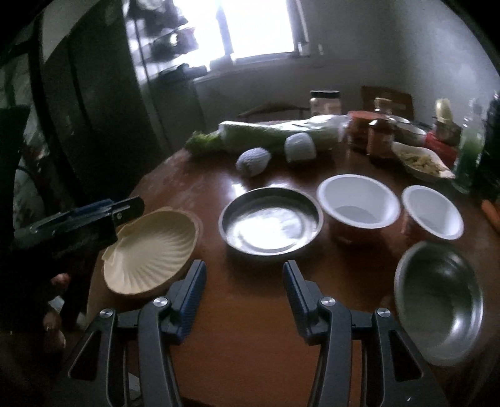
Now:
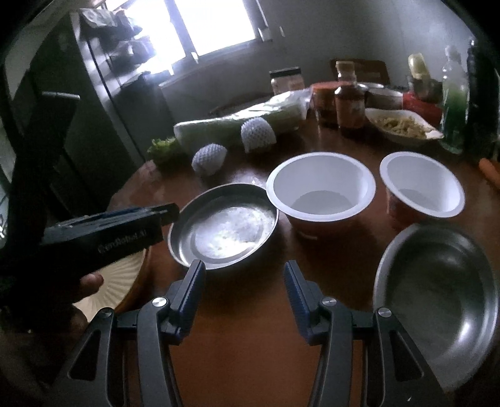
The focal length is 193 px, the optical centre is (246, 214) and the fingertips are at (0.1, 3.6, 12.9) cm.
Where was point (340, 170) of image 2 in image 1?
[372, 192]
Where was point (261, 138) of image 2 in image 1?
[304, 152]
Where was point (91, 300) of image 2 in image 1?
[128, 278]
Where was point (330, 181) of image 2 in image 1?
[363, 199]
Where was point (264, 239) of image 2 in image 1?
[307, 237]
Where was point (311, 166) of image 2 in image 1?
[350, 184]
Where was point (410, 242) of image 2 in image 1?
[418, 255]
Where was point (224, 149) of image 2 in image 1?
[269, 155]
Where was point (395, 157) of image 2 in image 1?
[415, 189]
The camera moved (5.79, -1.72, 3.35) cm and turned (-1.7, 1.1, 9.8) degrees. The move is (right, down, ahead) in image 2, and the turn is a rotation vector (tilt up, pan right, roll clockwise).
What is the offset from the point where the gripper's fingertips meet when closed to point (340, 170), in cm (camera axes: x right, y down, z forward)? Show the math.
Same point in image 1: (372, 192)
Lens distortion: too large to triangulate
Depth ~ 19.8 cm
Right of the camera ~ 10.7 cm
Down from the camera ~ -5.0 cm
Offset = (right, down, depth) - fingertips = (10.7, -5.0, 19.8) - (0.1, 3.6, 12.9) = (10.6, -8.6, 6.9) cm
Would the fingertips close on that exact spot? no
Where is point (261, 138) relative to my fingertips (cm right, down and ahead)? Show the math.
Same point in image 1: (304, 152)
Lens distortion: too large to triangulate
Depth ~ 31.5 cm
Right of the camera ~ 2.5 cm
Down from the camera ~ -13.1 cm
Offset = (right, down, depth) - fingertips = (2.5, -13.1, 31.5) - (0.1, 3.6, 12.9) = (2.4, -16.7, 18.6) cm
Would the fingertips close on that exact spot? no
